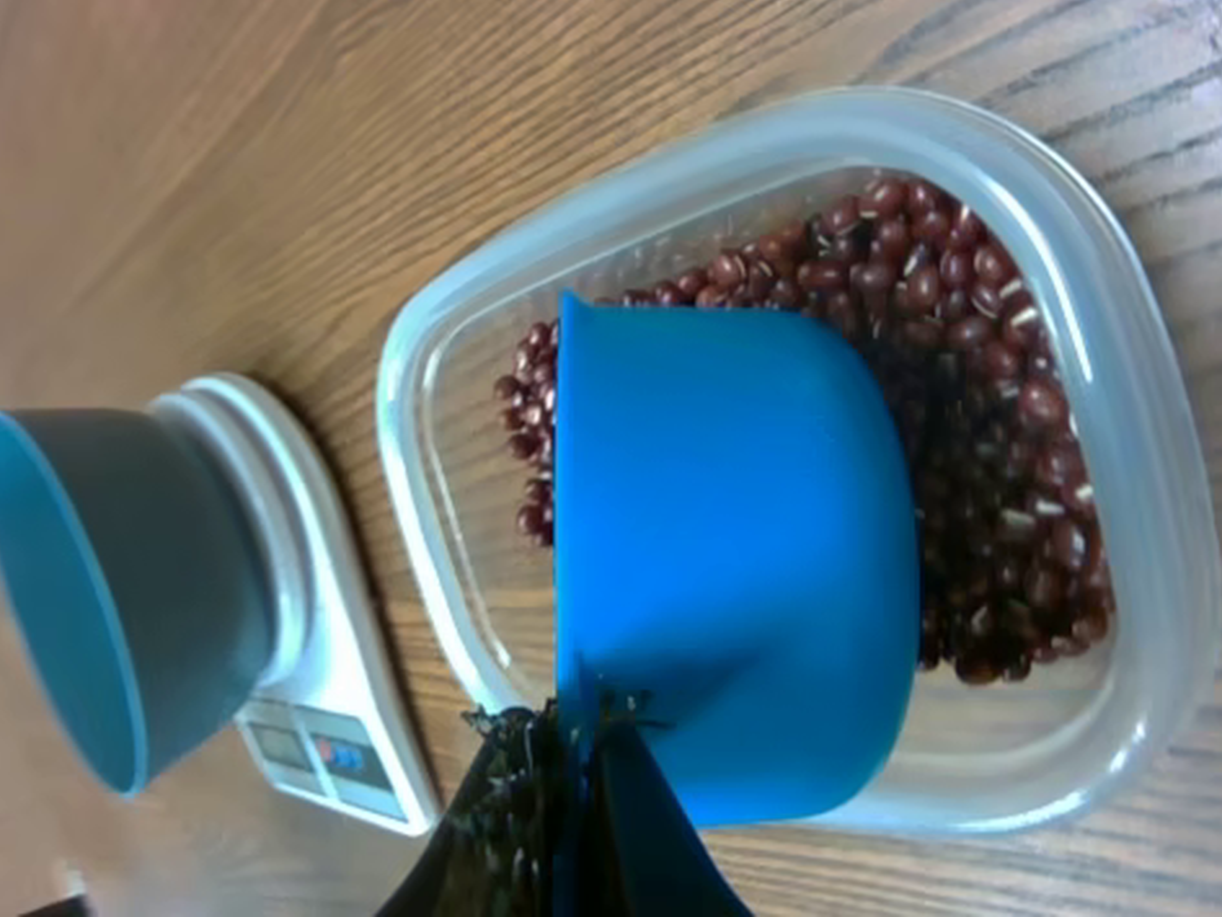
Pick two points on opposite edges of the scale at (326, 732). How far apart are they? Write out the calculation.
Physical span ≈ 21.7 cm
Opposite edges: (214, 375), (353, 814)
Span in the image = √((353 - 214)² + (814 - 375)²) = 460 px
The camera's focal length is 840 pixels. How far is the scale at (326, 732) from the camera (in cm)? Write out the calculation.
Depth = focal length · physical span / span in the image = 840 · 21.7 / 460 = 39.6 cm
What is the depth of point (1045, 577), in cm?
14.0
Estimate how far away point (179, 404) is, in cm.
37.2
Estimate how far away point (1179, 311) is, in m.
0.154
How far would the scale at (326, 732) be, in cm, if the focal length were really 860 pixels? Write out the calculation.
Depth = focal length · physical span / span in the image = 860 · 21.7 / 460 = 40.6 cm
